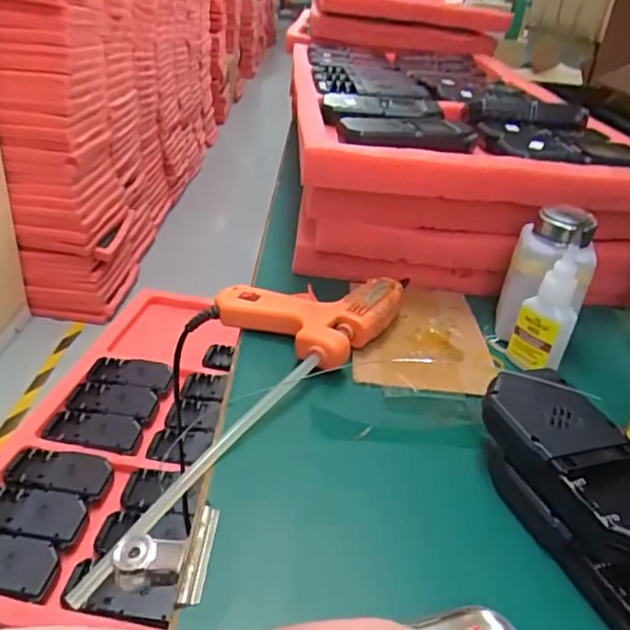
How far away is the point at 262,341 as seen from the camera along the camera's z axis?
0.424 metres

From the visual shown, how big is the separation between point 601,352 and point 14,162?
1.570 meters

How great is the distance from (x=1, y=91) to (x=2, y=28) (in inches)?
5.86

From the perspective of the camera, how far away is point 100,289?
5.689 ft

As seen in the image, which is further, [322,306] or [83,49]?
[83,49]

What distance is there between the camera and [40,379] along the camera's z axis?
1527 mm

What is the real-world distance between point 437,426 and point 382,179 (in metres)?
0.192

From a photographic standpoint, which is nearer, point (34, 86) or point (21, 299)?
point (34, 86)

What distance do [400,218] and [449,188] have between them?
4.5cm

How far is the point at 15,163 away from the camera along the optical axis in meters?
1.556

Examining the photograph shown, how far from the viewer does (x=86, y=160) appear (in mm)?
1602

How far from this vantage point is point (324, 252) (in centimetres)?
49.4

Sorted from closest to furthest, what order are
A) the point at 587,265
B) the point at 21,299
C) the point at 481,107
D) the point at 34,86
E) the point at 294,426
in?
the point at 294,426
the point at 587,265
the point at 481,107
the point at 34,86
the point at 21,299

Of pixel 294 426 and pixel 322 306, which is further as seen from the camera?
pixel 322 306

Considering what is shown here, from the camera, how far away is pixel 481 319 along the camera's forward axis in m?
0.480

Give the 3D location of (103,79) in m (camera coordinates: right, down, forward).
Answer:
(-0.648, -0.722, 1.790)

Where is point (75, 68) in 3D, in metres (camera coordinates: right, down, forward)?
(-0.617, -0.635, 1.504)

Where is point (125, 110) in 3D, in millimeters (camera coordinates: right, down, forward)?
(-644, -696, 1986)

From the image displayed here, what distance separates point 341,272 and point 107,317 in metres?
1.438

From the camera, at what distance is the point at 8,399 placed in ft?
4.792

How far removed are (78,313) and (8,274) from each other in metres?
0.222

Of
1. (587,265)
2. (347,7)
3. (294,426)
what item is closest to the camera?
(294,426)

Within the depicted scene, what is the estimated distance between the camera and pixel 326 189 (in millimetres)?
450
